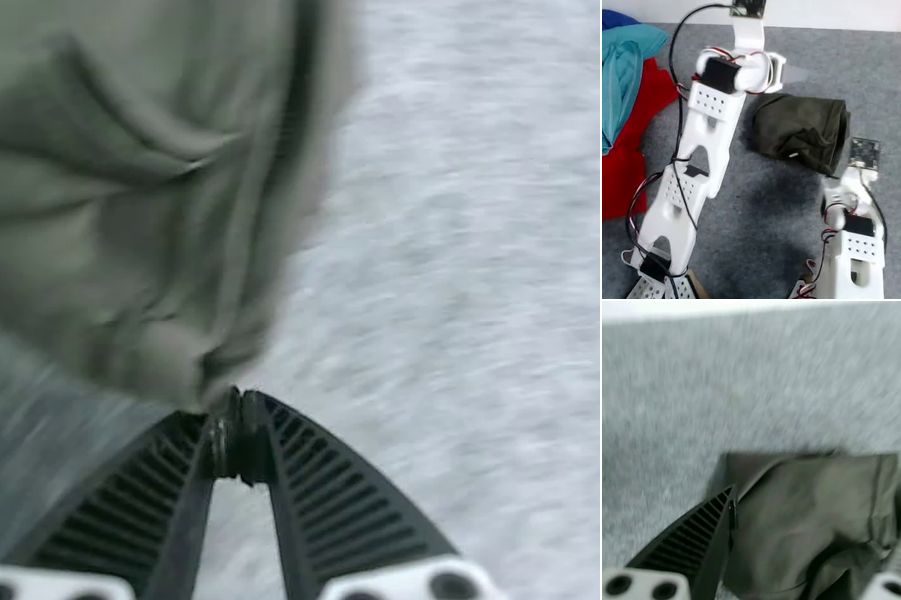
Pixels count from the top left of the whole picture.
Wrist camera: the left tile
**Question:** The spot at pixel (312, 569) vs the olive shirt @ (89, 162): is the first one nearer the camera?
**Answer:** Yes

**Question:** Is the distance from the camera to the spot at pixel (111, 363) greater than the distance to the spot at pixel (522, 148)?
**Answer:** No

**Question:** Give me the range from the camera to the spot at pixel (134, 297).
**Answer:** 14.3cm

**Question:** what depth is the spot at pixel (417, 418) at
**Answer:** 15.9cm

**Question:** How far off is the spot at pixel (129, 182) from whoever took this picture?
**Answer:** 14.5cm

